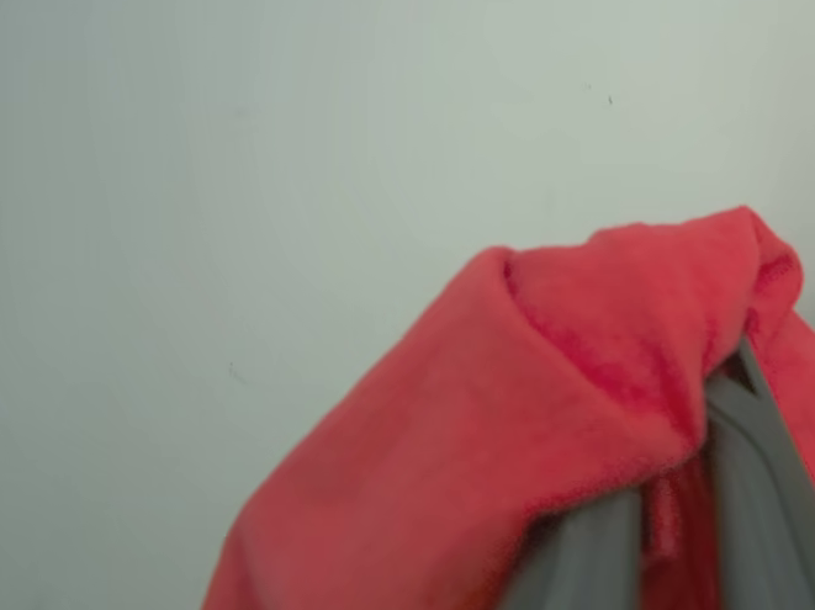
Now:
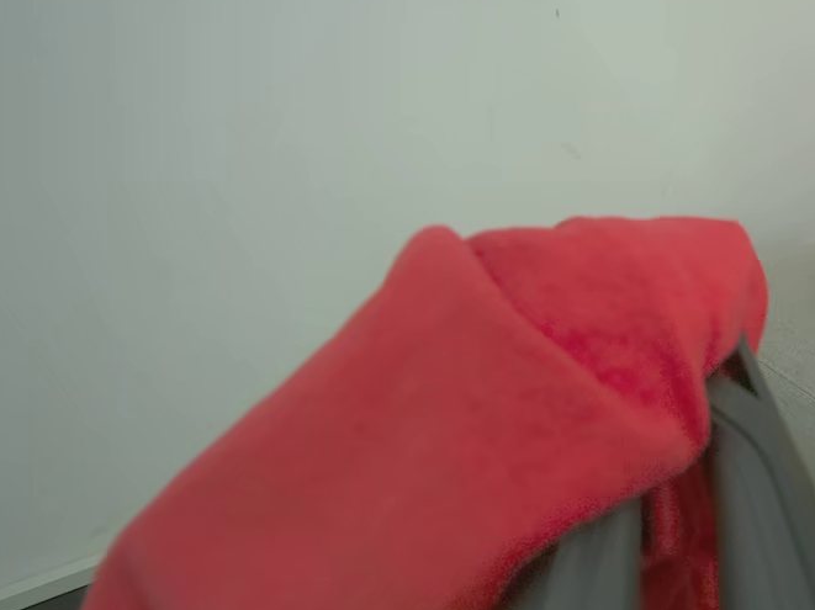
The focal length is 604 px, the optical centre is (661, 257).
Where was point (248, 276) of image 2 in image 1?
[312, 379]
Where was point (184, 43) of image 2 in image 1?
[255, 156]
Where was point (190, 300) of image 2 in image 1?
[255, 406]
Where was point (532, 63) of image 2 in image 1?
[585, 151]
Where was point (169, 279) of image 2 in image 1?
[236, 386]
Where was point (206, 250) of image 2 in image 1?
[272, 356]
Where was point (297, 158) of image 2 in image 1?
[361, 259]
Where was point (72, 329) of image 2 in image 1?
[140, 442]
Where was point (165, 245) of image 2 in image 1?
[233, 353]
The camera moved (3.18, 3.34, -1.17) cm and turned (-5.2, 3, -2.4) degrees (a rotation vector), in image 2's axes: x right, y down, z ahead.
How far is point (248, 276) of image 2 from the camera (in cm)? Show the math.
Same point in image 1: (312, 379)
Lens distortion: too large to triangulate
Depth by eye ≈ 58.5 cm
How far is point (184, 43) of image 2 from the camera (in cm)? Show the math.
Same point in image 1: (255, 156)
Lens distortion: too large to triangulate
Depth by eye ≈ 48.7 cm
